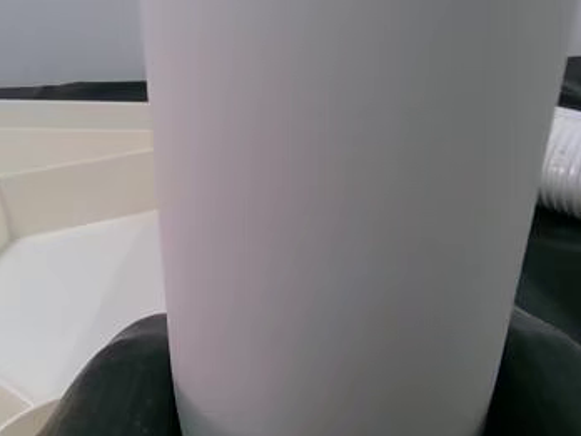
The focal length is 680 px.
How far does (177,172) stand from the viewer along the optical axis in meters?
0.06

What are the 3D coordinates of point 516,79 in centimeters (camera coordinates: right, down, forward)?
(1.8, -1.1, 5.6)

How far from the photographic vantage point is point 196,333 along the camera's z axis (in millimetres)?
61

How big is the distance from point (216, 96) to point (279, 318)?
19 mm

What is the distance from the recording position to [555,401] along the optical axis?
6.3 cm

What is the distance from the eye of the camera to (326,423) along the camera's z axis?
59 millimetres

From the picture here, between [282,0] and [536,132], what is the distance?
24mm

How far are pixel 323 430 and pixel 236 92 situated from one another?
31 millimetres

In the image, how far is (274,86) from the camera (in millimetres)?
54

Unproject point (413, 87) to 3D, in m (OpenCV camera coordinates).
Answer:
(0.009, -0.010, 0.053)

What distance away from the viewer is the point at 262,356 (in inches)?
2.30

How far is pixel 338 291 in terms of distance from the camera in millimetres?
56

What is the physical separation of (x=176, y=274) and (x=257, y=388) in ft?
0.04

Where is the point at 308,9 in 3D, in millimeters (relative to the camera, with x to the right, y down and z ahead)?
(1, -16, 52)

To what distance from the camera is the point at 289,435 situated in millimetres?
60

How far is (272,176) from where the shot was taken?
0.06 meters
